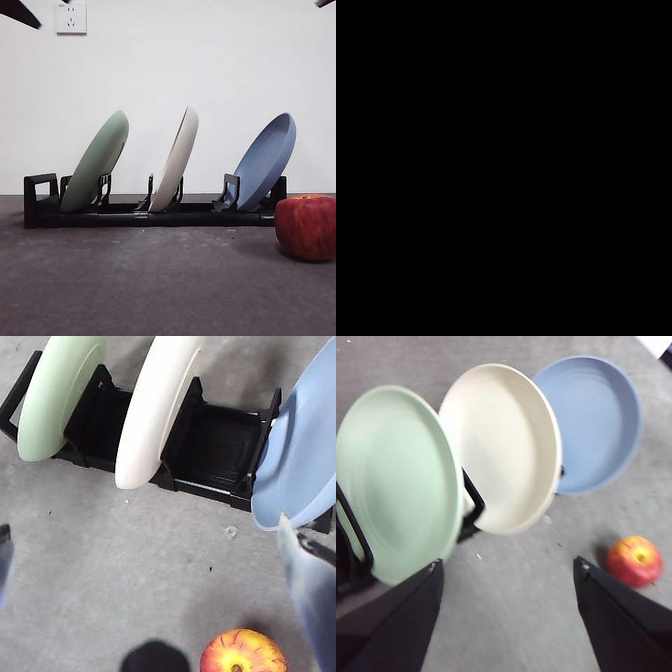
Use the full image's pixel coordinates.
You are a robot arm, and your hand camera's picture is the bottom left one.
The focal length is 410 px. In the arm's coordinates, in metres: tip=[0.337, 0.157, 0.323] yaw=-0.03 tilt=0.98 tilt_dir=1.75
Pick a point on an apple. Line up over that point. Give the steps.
Apple: pixel (242, 654)
Going straight down, the gripper lands at: (233, 650)
Error right in the picture: about 0.006 m
Error up in the picture: about -0.004 m
Picture right, in the arm's axes = (cos(yaw), sin(yaw)) = (cos(-0.03), sin(-0.03)) = (1.000, -0.030)
Picture up, in the arm's axes = (-sin(yaw), cos(yaw)) = (0.030, 1.000)
Move = error right * picture right + error up * picture up = 0.006 * (1.000, -0.030) + (-0.004) * (0.030, 1.000) = (0.006, -0.004) m
New position = tip + move = (0.337, 0.157) + (0.006, -0.004) = (0.343, 0.153) m
Distance to move = sqrt(0.006^2 + (-0.004)^2) = 0.007 m
Lined up before the move (within 0.02 m)? 0.007 < 0.02, so yes
